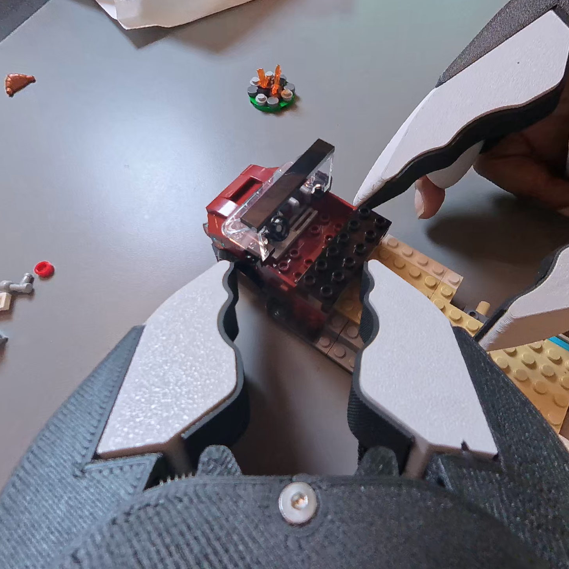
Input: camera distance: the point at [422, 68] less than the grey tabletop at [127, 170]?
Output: No.
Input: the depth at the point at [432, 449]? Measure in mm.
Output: Looks like 60 mm.
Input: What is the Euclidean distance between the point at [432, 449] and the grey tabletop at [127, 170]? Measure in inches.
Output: Just about 8.4 in.
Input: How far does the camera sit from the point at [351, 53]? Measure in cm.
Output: Roughly 24.5 cm from the viewpoint.
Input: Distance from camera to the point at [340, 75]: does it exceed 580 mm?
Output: No.
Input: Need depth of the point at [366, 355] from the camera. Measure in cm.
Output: Roughly 8.1 cm from the viewpoint.
